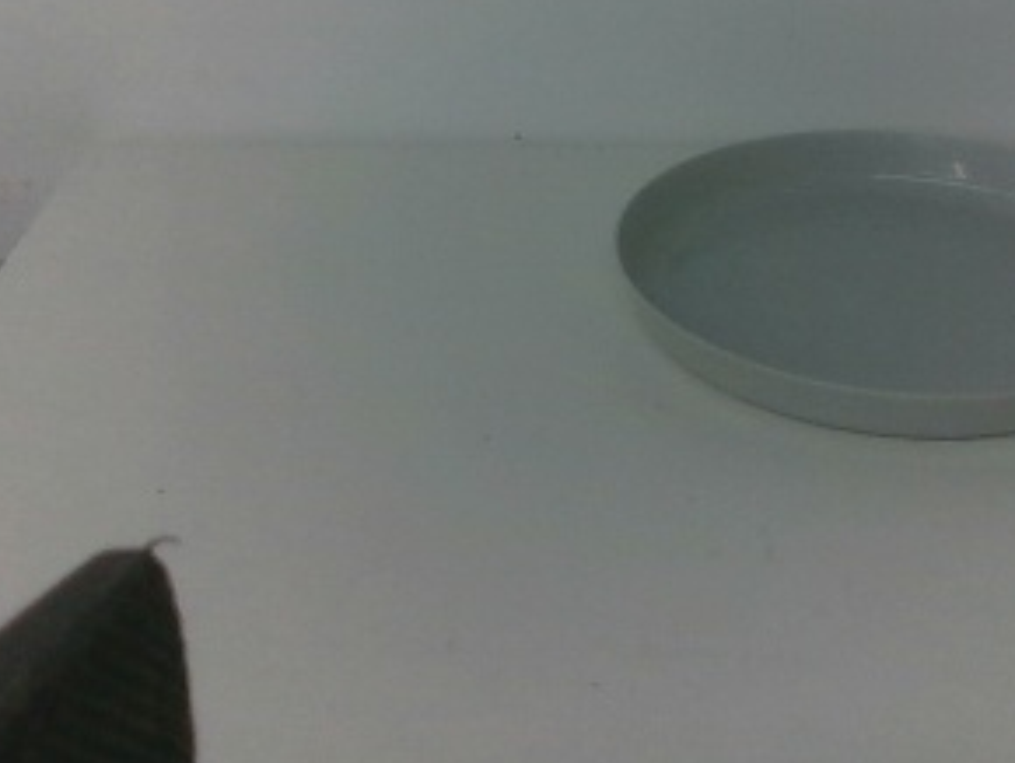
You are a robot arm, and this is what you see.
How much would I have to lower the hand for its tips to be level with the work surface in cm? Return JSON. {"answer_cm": 17.4}
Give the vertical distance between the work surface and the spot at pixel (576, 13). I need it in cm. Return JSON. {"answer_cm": 5.6}
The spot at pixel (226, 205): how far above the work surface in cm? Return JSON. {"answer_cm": 0.0}
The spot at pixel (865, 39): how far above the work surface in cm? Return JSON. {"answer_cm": 4.4}
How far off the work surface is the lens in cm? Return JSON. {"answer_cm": 25.5}
